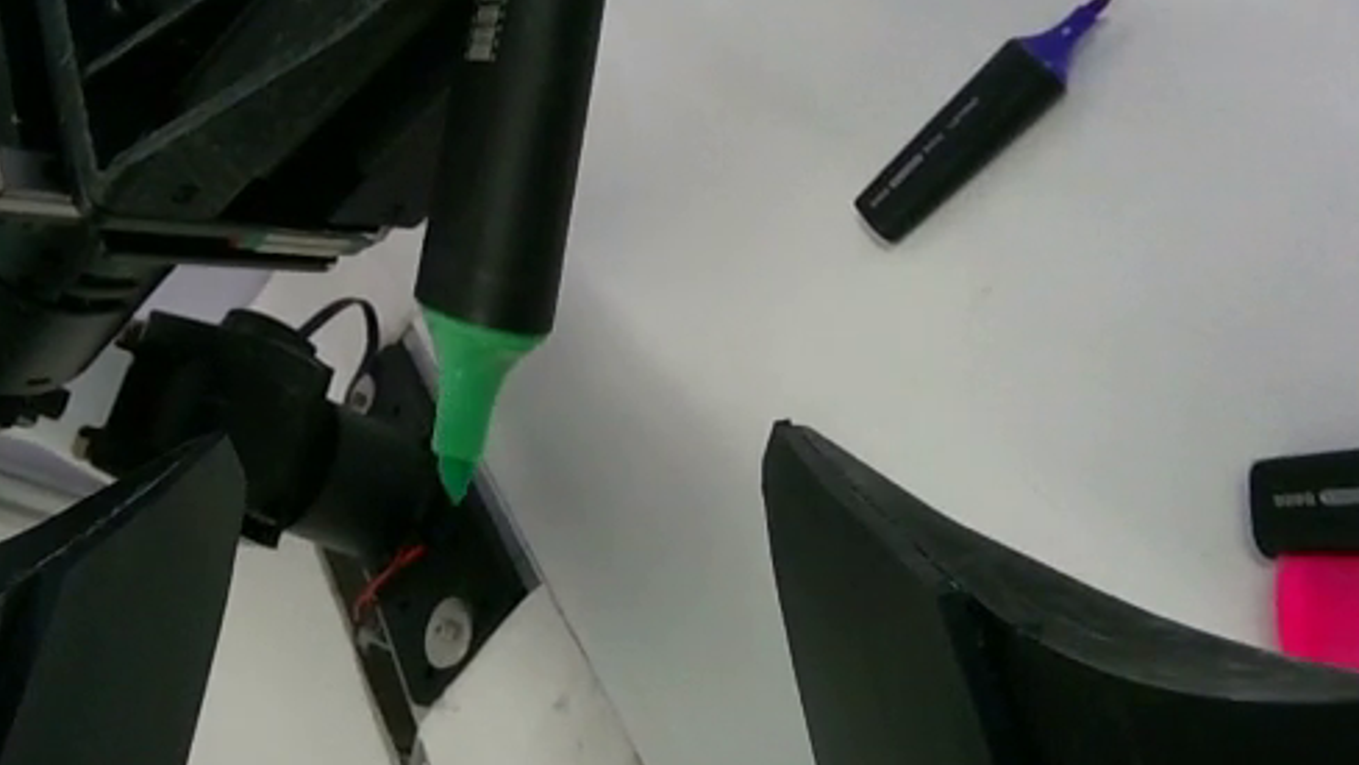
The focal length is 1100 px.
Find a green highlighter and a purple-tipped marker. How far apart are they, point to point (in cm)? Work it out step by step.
Green highlighter: at (518, 109), depth ≈ 14.2 cm
Purple-tipped marker: at (1024, 76), depth ≈ 34.3 cm
Gap in the image plane ≈ 16.2 cm
Depth gap = 34.3 - 14.2 = 20.1 cm
Total distance = sqrt(gap in the image plane^2 + depth gap^2) = sqrt(16.2^2 + 20.1^2) = 25.8 cm
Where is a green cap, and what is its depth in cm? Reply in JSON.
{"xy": [473, 354], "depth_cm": 14.9}
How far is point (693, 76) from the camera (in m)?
0.495
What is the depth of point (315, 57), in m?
0.159
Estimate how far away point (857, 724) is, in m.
0.107
